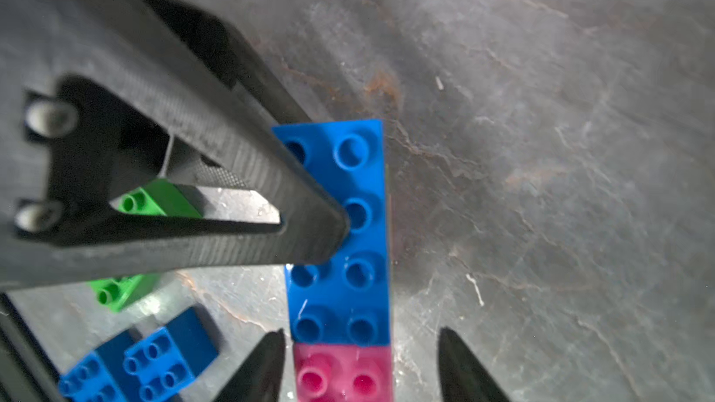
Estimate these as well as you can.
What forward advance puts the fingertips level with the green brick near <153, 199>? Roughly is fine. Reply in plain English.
Along where the gripper points, the separation between its tips and the green brick near <153, 199> is 6 centimetres.
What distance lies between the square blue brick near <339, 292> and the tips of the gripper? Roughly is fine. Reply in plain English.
The distance separating the square blue brick near <339, 292> from the fingertips is 2 centimetres.
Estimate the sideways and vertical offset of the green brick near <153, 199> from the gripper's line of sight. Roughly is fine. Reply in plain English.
The horizontal and vertical correction to target the green brick near <153, 199> is 11 centimetres left and 1 centimetre up.
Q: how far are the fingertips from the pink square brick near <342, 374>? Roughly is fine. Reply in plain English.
Distance from the claw tips to the pink square brick near <342, 374> is estimated at 1 centimetre.
